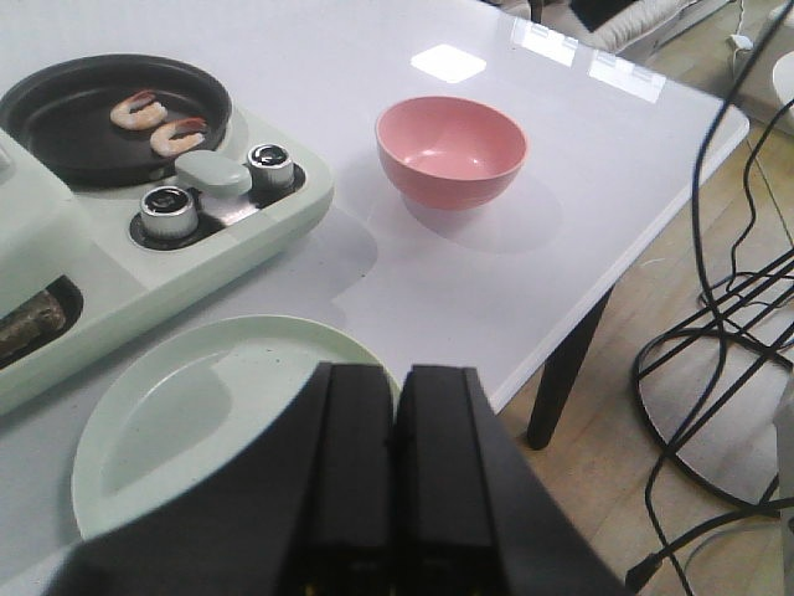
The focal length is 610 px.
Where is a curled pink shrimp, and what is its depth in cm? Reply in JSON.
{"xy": [175, 137], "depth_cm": 48.0}
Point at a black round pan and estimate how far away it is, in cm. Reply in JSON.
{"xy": [56, 111], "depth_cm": 49.0}
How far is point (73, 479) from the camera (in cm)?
31.8
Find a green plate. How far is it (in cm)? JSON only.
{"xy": [182, 410], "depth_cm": 37.5}
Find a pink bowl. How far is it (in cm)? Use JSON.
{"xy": [450, 152], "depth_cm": 57.9}
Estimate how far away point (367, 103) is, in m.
0.67
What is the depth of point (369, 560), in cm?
7.0
